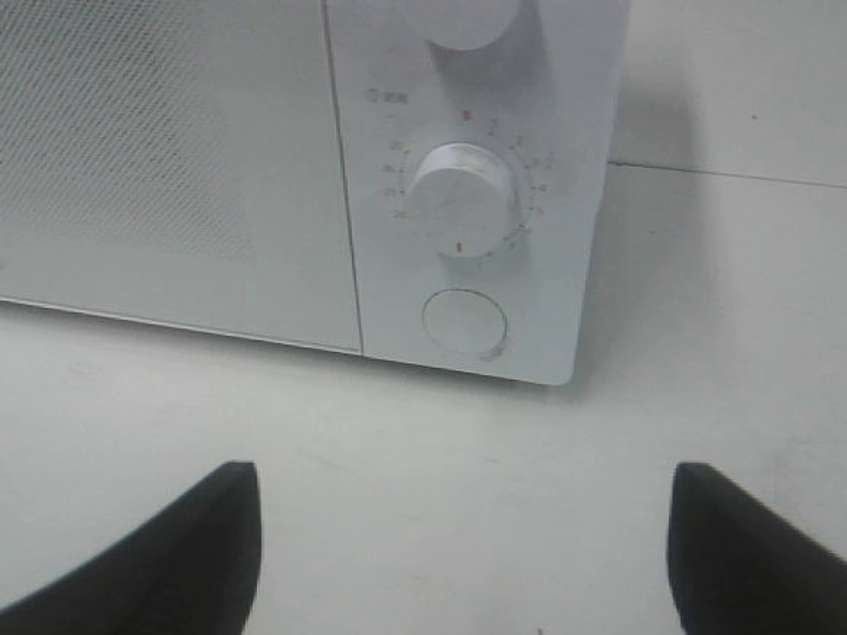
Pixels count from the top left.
the button at pixel (463,320) forward separation from the gripper tips along the tool axis ... 18.1 centimeters
